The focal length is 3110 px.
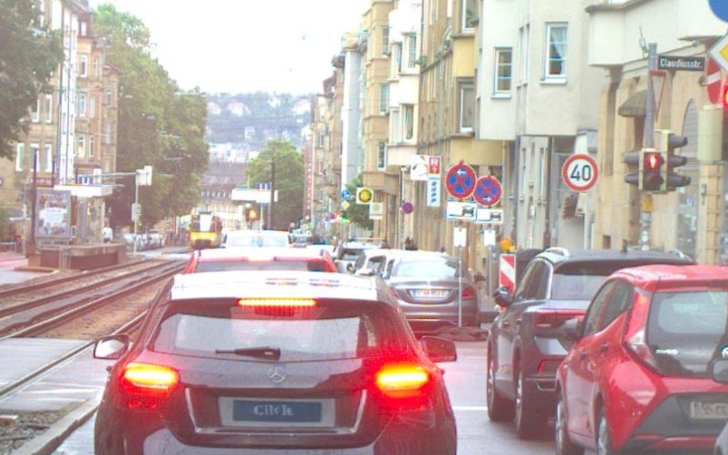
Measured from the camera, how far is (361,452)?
14.5m

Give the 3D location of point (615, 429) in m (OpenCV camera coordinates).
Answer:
(1.65, 1.32, 20.47)

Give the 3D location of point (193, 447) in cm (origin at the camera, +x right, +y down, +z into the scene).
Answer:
(-80, 102, 1448)

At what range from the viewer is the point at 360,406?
14.5 m

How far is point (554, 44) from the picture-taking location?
230 ft

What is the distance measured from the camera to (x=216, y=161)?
1462 cm

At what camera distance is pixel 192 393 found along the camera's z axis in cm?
1448

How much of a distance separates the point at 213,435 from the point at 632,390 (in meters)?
6.04

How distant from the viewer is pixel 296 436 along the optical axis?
14.5m

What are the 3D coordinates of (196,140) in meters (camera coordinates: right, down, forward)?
(-0.79, -0.40, 14.63)

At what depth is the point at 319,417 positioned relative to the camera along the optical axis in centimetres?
1457

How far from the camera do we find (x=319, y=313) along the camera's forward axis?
1464 cm

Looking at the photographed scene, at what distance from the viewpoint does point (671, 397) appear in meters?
19.8
